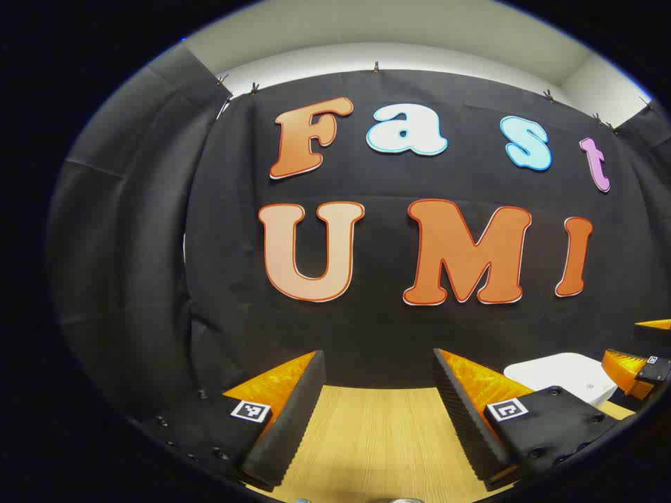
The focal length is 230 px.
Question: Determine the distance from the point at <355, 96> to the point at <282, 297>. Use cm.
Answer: It comes to 74.7 centimetres.

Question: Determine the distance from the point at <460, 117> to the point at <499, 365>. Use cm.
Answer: It comes to 86.9 centimetres.

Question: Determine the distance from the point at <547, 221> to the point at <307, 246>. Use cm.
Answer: It comes to 66.7 centimetres.

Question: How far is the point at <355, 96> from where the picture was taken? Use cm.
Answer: Depth: 56.3 centimetres.

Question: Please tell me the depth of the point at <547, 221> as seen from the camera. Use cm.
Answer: About 39.2 centimetres from the camera.

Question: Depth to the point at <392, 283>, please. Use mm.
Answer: Looks like 527 millimetres.

